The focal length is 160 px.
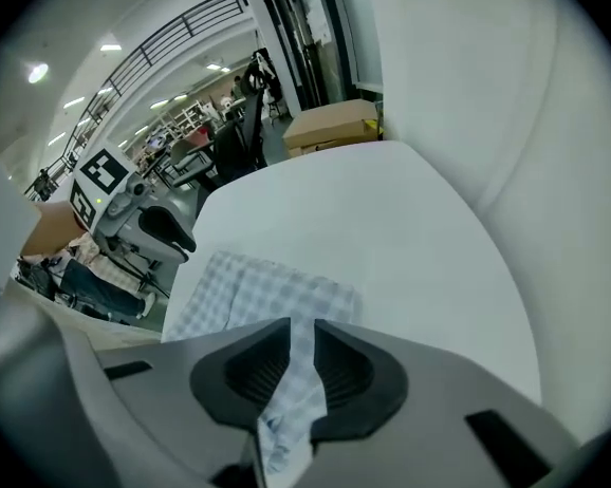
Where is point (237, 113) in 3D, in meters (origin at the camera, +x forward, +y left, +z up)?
(2.583, 1.398, 2.688)

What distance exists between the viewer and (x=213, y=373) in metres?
0.042

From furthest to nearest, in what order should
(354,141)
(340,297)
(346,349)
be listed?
(354,141) → (340,297) → (346,349)

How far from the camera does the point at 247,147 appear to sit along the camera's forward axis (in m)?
0.837

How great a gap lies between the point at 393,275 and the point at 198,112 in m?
5.671

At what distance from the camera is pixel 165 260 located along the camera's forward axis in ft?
0.595

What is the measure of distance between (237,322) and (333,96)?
2.073 metres

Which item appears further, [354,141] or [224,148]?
[224,148]

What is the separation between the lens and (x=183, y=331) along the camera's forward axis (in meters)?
0.218

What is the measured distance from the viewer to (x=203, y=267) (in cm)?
28.6

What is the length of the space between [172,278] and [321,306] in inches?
73.86

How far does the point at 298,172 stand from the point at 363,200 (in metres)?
0.185

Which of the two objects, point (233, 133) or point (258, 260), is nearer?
point (258, 260)

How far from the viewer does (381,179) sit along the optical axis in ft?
0.965

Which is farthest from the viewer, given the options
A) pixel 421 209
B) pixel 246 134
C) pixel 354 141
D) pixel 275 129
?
pixel 275 129

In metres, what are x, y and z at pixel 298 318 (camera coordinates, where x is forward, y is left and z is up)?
(0.191, 0.009, -0.094)

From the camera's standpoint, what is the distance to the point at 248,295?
0.225 m

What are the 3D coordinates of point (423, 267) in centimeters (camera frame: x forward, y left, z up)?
(18.6, -15.9, -3.2)

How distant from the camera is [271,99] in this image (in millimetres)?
2529

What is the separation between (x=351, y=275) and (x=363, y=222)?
0.304ft

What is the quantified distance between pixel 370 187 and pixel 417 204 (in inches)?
3.63

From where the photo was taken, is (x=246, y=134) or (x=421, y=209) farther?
(x=246, y=134)

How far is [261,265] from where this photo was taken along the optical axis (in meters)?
0.246
